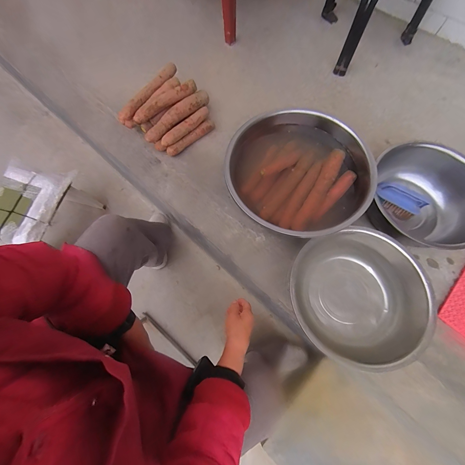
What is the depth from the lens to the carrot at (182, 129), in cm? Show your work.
Edge pixels: (161, 144), (208, 110)
Real size across the line of sight ~ 18.1 cm
Apparent size = sqrt((208 - 161)**2 + (144 - 110)**2) = 58 px
Focal length ~ 230 px
Depth = focal length * real size / apparent size = 230 * 18.1 / 58 = 71.8 cm
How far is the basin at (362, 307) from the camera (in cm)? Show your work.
Edge pixels: (290, 298), (434, 298)
Real size across the line of sight ~ 34.4 cm
Apparent size = 434 - 290 = 144 px
Depth = focal length * real size / apparent size = 230 * 34.4 / 144 = 54.9 cm
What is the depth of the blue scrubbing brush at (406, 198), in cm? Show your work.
Edge pixels: (376, 189), (420, 212)
Real size across the line of sight ~ 13.9 cm
Apparent size = sqrt((420 - 376)**2 + (212 - 189)**2) = 50 px
Depth = focal length * real size / apparent size = 230 * 13.9 / 50 = 63.9 cm
